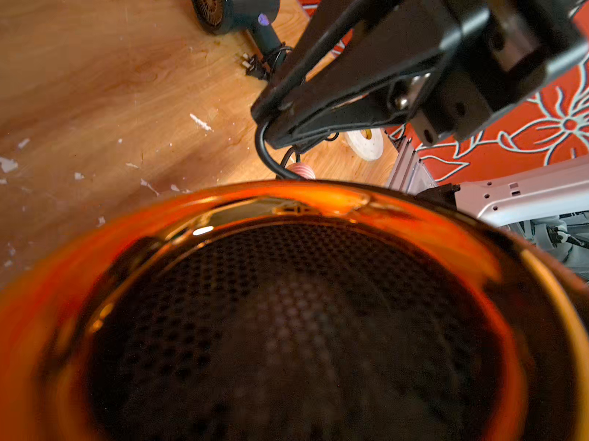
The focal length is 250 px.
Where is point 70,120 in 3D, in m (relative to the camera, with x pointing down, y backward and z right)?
(-0.088, -0.233, -0.210)

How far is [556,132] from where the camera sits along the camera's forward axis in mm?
477

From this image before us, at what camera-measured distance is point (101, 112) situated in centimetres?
24.9

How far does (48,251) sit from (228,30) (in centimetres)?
32.1

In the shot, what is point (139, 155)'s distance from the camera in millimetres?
263

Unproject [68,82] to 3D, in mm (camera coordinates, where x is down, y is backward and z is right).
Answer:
(-124, -237, -217)

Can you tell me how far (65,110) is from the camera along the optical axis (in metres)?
0.232

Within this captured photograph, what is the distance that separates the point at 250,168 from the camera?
33.9 cm

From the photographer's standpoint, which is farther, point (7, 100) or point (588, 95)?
point (588, 95)

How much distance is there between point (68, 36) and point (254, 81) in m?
0.208

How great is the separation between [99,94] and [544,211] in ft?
1.563

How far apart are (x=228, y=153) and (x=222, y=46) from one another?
15.0 centimetres

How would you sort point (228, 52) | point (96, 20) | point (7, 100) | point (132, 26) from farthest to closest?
point (228, 52) > point (132, 26) > point (96, 20) > point (7, 100)

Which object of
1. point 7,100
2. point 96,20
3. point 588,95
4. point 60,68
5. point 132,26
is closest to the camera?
point 7,100

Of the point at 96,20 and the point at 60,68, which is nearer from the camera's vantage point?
the point at 60,68

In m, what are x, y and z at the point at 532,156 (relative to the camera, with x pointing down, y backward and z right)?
(-0.127, -0.512, 0.503)

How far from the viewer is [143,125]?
0.887ft

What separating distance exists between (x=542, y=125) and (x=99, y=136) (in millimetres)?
733

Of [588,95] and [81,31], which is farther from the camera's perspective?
[588,95]

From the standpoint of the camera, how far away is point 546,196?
0.252 meters

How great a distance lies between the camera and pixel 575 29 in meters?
0.076

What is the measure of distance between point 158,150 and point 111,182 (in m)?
0.057

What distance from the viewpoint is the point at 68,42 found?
242 millimetres
